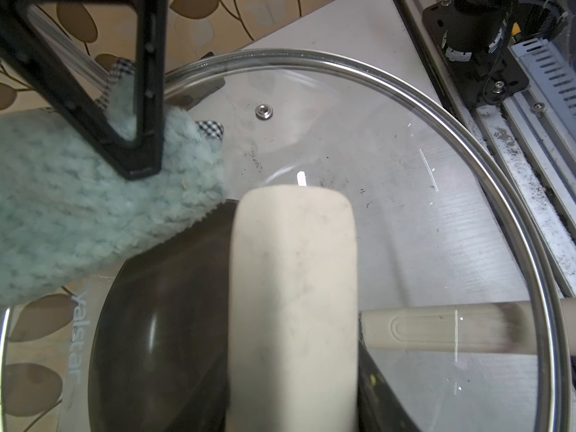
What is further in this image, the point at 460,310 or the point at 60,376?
the point at 60,376

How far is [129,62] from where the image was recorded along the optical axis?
4.32 inches

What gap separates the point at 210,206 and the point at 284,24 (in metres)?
0.634

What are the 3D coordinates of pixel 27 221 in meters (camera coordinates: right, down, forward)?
(-0.112, 0.002, 0.106)

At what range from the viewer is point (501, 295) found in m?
0.252

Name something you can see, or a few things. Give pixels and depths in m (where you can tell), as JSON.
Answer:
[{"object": "cloth", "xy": [61, 224], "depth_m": 0.108}, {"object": "glass", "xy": [416, 187]}, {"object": "lid handle", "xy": [293, 298]}]

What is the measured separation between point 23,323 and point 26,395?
10.9 centimetres

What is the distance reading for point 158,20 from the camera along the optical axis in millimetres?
85

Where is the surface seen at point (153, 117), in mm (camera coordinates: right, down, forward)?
(-55, -38, 99)

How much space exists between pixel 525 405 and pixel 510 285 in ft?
0.340

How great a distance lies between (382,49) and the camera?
0.409 metres

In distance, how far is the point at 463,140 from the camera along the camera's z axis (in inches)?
6.18

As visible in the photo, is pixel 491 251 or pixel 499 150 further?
pixel 499 150

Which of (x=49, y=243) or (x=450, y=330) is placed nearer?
(x=49, y=243)

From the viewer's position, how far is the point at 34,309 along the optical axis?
0.441 metres

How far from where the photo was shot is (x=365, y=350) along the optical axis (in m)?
0.085

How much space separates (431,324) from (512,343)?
0.045 meters

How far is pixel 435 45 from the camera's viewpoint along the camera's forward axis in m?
0.371
